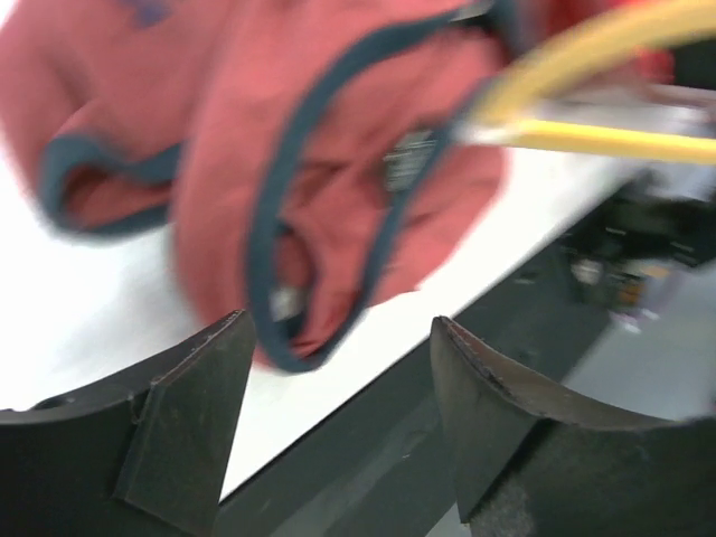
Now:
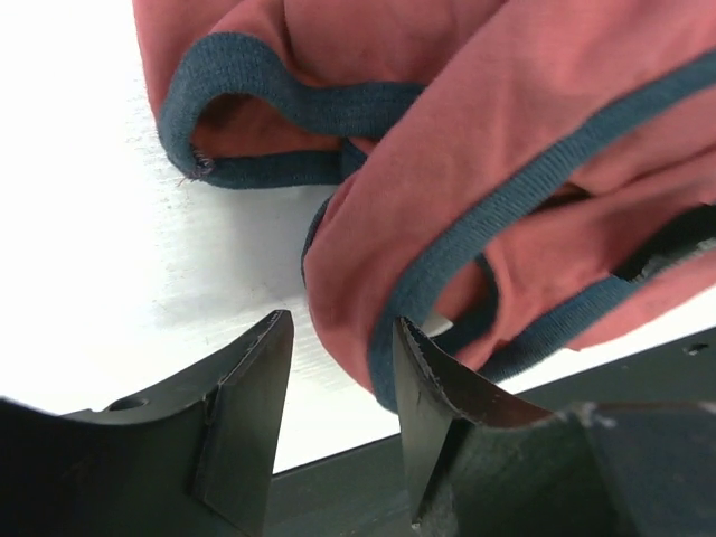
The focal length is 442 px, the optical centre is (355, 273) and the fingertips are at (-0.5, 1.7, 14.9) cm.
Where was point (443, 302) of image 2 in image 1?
[287, 275]
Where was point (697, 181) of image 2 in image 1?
[399, 133]
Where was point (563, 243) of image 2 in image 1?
[347, 204]
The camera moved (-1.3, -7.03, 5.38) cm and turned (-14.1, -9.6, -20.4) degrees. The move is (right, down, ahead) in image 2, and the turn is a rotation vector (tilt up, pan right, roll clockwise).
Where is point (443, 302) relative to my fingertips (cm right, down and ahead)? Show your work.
In image 1: (287, 275)
Lens distortion: small
Without the rotation = (287, 275) rotated by (14.1, 9.6, 20.4) degrees = (383, 155)
Disparity in y = 155 - 302 = -147 px
Pixels from centre = 155 - 273 = -118 px
Depth = (focal length * move down - pixels from centre * move ahead) / disparity = (442 * (-7.03) - (-118) * 5.38) / (-147) = (-3107.26 - (-634.84)) / (-147) = -2472.42 / (-147) = 16.8 cm
Right of the camera = (x - centre x) * depth / focal length = (443 - 355) * 16.8 / 442 = 3.3 cm
Down from the camera = (y - centre y) * depth / focal length = (302 - 273) * 16.8 / 442 = 1.1 cm
From the fingertips = (right, down, depth) - fingertips = (3.3, 1.1, 16.8) - (-0.5, 1.7, 14.9) = (3.8, -0.6, 1.9) cm
Between the fingers? no
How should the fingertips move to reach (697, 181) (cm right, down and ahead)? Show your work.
In image 1: (399, 133)
Lens distortion: small
Without the rotation = (399, 133) rotated by (14.1, 9.6, 20.4) degrees = (560, 37)
Disparity in y = 37 - 181 = -144 px
Pixels from centre = 37 - 273 = -236 px
Depth = (focal length * move down - pixels from centre * move ahead) / disparity = (442 * (-7.03) - (-236) * 5.38) / (-144) = (-3107.26 - (-1269.68)) / (-144) = -1837.58 / (-144) = 12.8 cm
Right of the camera ≈ 10.1 cm
Down from the camera ≈ -2.7 cm
From the fingertips = (right, down, depth) - fingertips = (10.1, -2.7, 12.8) - (-0.5, 1.7, 14.9) = (10.6, -4.4, -2.1) cm
Between the fingers? no
